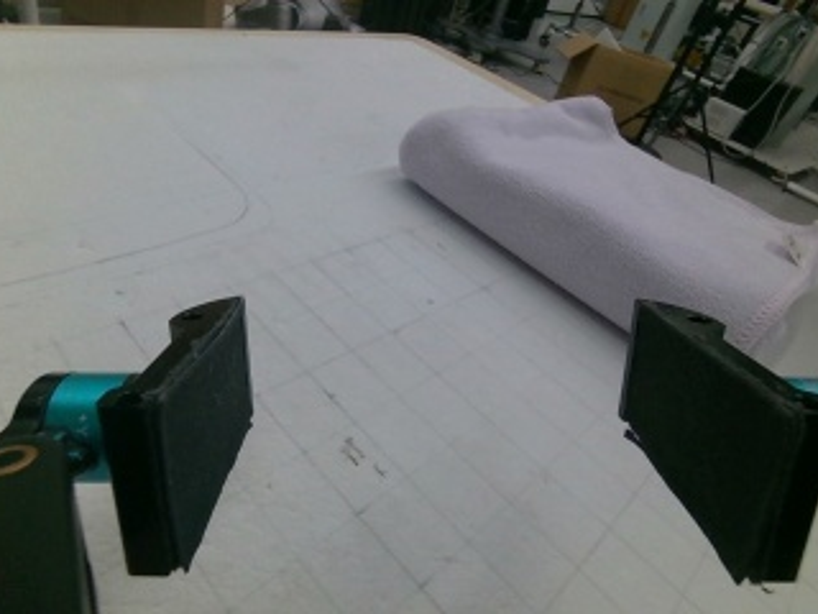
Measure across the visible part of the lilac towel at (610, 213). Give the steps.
True span ≈ 17.8 cm
Edges: (431, 115), (785, 310)
Span in the image = sqrt((785 - 431)^2 + (310 - 115)^2) = 404 px
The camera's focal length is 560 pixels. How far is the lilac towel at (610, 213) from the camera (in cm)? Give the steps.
Distance = focal length * true span / span in the image = 560 * 17.8 / 404 = 24.7 cm
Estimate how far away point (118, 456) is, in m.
0.07
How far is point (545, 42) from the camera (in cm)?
377.1
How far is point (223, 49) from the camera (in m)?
0.40
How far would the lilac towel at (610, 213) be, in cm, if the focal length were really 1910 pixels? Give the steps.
Distance = focal length * true span / span in the image = 1910 * 17.8 / 404 = 84.2 cm
